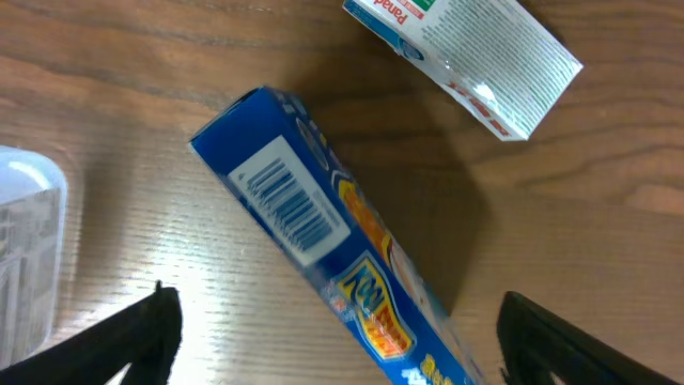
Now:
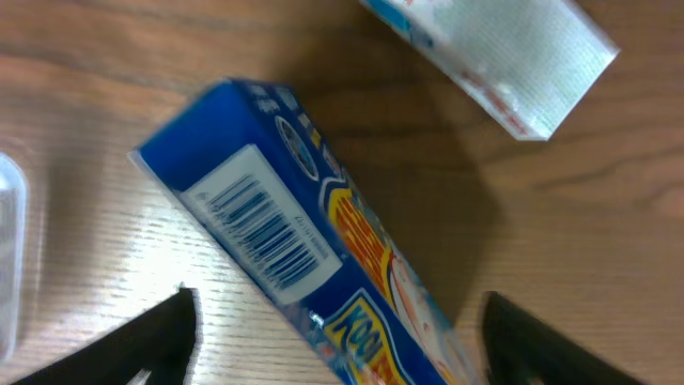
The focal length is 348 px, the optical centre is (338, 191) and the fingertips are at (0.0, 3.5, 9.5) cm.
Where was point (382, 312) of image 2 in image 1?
[384, 271]
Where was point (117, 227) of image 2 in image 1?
[144, 223]
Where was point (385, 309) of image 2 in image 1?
[386, 270]
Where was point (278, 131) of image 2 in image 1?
[298, 128]
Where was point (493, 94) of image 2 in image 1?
[477, 100]
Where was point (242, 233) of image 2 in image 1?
[271, 206]
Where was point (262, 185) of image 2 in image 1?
[288, 167]
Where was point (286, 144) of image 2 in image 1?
[305, 139]
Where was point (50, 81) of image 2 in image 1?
[91, 95]
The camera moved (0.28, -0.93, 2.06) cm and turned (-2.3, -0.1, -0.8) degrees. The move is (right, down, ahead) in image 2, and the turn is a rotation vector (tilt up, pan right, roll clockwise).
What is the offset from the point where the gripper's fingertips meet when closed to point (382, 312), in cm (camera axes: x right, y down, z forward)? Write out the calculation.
Same point in image 1: (384, 271)
Lens distortion: small
With the camera's turn undone = (384, 271) rotated by (2.3, 0.1, 0.8) degrees = (383, 257)
Disparity in y = 257 - 312 = -55 px
Pixels from centre = 257 - 191 = 66 px
Depth = (focal length · move down - pixels from centre · move ahead) / disparity = (348 · (-0.93) - 66 · 2.06) / (-55) = (-323.64 - 135.96) / (-55) = -459.6 / (-55) = 8.4 cm
Right of the camera = (x - centre x) · depth / focal length = (382 - 338) · 8.4 / 348 = 1.1 cm
Down from the camera = (y - centre y) · depth / focal length = (312 - 191) · 8.4 / 348 = 2.9 cm
From the fingertips = (right, down, depth) - fingertips = (1.1, 2.9, 8.4) - (0.0, 3.5, 9.5) = (1.1, -0.6, -1.1) cm
Between the fingers? yes
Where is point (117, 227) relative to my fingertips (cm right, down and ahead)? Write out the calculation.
Same point in image 1: (144, 223)
Lens distortion: small
With the camera's turn undone = (144, 223) rotated by (2.3, 0.1, 0.8) degrees = (145, 206)
Disparity in x = 145 - 117 = 28 px
Pixels from centre = 145 - 338 = -193 px
Depth = (focal length · move right - pixels from centre · move ahead) / disparity = (348 · 0.28 - (-193) · 2.06) / 28 = (97.44 - (-397.58)) / 28 = 495.02 / 28 = 17.7 cm
Right of the camera ≈ -11.4 cm
Down from the camera ≈ 1.9 cm
From the fingertips = (right, down, depth) - fingertips = (-11.4, 1.9, 17.7) - (0.0, 3.5, 9.5) = (-11.4, -1.6, 8.2) cm
Between the fingers? no
